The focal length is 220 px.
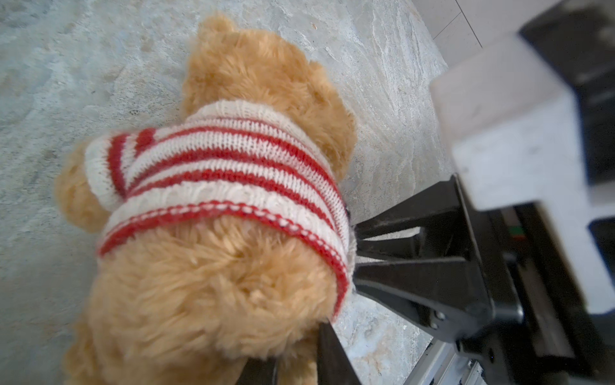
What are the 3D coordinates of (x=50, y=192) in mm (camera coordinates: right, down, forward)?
(-161, -8, 140)

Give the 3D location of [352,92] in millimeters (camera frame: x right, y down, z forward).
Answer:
(80, -149, 304)

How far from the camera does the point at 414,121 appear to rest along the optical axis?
1.165 ft

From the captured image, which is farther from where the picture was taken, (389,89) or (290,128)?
(389,89)

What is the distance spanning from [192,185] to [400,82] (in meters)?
0.41

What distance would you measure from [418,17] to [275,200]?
2.052 feet

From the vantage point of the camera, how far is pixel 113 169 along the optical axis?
0.299 feet

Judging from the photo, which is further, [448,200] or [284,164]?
[448,200]

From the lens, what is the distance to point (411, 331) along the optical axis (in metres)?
0.24

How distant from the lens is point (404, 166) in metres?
0.31

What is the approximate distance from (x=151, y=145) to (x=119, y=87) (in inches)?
5.56

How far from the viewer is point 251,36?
0.409ft

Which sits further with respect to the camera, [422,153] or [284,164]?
[422,153]

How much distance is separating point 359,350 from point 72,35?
352mm

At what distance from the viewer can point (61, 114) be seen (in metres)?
0.15

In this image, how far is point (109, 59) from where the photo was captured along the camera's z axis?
0.18 meters

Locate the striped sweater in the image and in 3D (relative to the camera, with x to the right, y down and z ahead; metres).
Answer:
(225, 167), at (-0.024, -0.012, 0.072)

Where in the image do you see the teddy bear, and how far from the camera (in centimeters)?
[216, 293], 6.6 centimeters

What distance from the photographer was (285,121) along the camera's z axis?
0.10 m

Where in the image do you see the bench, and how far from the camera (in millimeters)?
[66, 66], 162 millimeters
